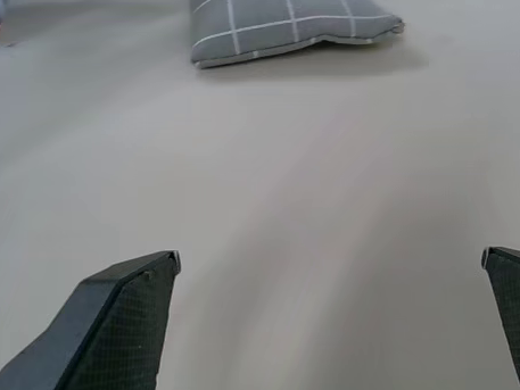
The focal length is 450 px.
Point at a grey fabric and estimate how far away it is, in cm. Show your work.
Pixel: (249, 13)
Endpoints: (192, 18), (391, 14)
Apparent size = sqrt((391 - 192)^2 + (18 - 14)^2) = 199 px
True size ≈ 12.0 cm
Depth = focal length * true size / apparent size = 450 * 12.0 / 199 = 27.1 cm
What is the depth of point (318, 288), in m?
0.16
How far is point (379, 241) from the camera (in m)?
0.17
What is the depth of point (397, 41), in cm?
28.8
